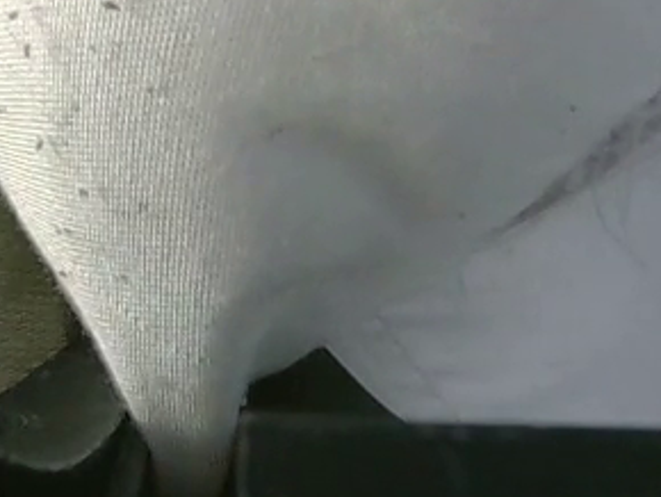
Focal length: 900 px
How far does the point at <270, 206> lie from the point of view of this shot? Answer in centimetres.
8.3
For this image, is the camera closer to the point at <493, 468> or not, when compared with the point at <226, 320>?
Yes
Tell me how far into the scene the point at <135, 190> sits, measured from the camera. Answer in centimetres.
8.1
